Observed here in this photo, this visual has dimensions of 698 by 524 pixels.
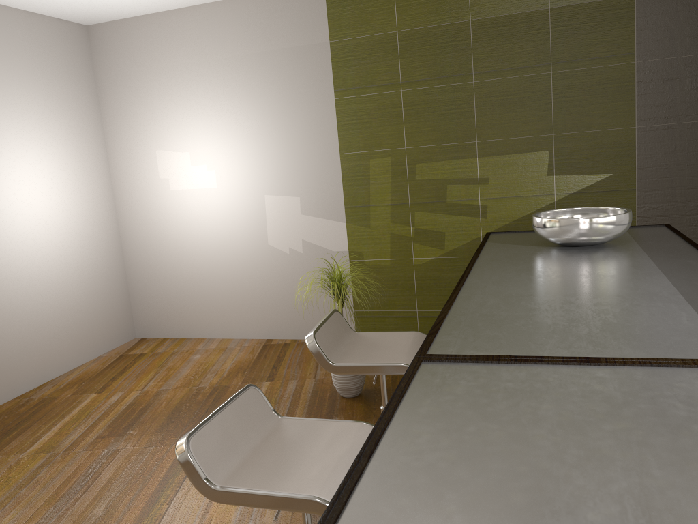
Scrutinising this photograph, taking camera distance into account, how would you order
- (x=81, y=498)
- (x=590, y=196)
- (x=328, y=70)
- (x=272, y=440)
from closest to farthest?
(x=272, y=440) < (x=81, y=498) < (x=590, y=196) < (x=328, y=70)

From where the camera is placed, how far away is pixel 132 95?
5.11 m

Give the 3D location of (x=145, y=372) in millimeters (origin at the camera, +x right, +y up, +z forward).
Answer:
(-1546, -841, 4592)

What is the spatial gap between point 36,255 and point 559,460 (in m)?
4.63

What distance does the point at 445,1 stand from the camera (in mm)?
4222

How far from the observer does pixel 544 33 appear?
407 cm

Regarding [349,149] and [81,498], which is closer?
[81,498]

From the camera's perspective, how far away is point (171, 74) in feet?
16.3

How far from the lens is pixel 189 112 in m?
4.98

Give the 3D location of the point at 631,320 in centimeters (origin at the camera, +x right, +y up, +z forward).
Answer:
(55, -11, 118)

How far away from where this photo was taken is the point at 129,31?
500 centimetres

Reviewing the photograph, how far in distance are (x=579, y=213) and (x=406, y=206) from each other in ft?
8.14

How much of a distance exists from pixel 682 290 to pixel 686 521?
915 millimetres

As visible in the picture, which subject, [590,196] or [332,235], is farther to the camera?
[332,235]

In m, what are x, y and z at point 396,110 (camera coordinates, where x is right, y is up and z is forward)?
(0.35, 1.12, 4.47)

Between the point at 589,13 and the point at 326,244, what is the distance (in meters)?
2.47

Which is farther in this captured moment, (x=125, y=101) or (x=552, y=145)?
(x=125, y=101)

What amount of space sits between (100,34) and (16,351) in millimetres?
2676

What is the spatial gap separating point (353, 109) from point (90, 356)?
296 cm

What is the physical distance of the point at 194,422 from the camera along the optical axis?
11.9 ft

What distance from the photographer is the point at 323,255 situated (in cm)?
487

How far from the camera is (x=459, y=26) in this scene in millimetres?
4226

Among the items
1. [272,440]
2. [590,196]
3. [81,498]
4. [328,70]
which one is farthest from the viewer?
[328,70]
